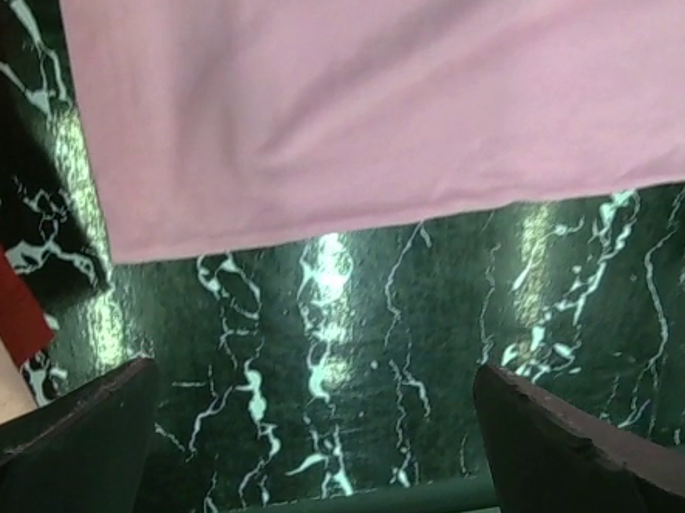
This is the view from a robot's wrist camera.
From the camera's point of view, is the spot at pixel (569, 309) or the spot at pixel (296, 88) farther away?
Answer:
spot at pixel (569, 309)
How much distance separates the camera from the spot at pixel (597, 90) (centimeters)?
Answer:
30.0
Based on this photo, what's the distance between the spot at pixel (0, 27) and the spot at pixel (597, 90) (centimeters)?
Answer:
26.7
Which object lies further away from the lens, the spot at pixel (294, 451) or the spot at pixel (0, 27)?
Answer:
spot at pixel (294, 451)
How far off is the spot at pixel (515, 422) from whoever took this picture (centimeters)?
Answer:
11.9
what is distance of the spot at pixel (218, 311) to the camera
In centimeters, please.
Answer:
29.0
